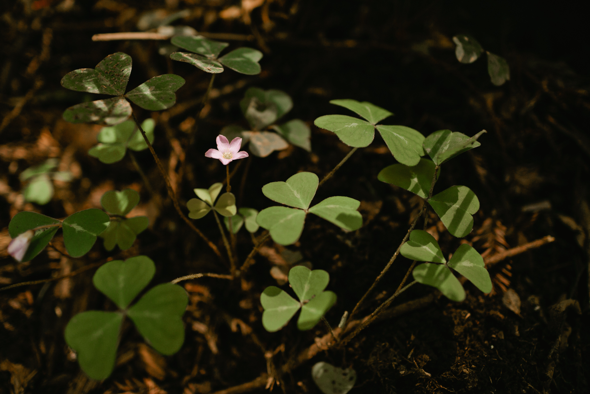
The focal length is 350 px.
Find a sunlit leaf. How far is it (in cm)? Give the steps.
Position in the image: (124, 279)
Edge pixels: (98, 289), (155, 265)
Apparent size = √((155 − 98)² + (289 − 265)²) = 62 px
Physical size ≈ 2.9 cm
Distance from the camera = focal length × physical size / apparent size = 350 × 2.9 / 62 = 16.4 cm
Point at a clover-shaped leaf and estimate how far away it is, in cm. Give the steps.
Position in the image: (117, 86)
Edge pixels: (64, 86), (183, 84)
Apparent size = √((183 − 64)² + (86 − 84)²) = 119 px
Physical size ≈ 6.5 cm
Distance from the camera = focal length × physical size / apparent size = 350 × 6.5 / 119 = 19.1 cm
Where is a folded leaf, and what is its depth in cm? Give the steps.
Position in the image: (410, 176)
Edge pixels: (377, 175), (437, 177)
Apparent size = √((437 − 377)² + (177 − 175)²) = 60 px
Physical size ≈ 3.4 cm
Distance from the camera = focal length × physical size / apparent size = 350 × 3.4 / 60 = 19.8 cm
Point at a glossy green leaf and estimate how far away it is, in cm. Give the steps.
Position in the image: (162, 317)
Edge pixels: (161, 284), (162, 353)
Apparent size = √((162 − 161)² + (353 − 284)²) = 69 px
Physical size ≈ 3.1 cm
Distance from the camera = focal length × physical size / apparent size = 350 × 3.1 / 69 = 15.7 cm
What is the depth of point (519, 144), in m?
0.247
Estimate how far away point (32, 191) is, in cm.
27.2
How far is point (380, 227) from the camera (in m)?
0.221
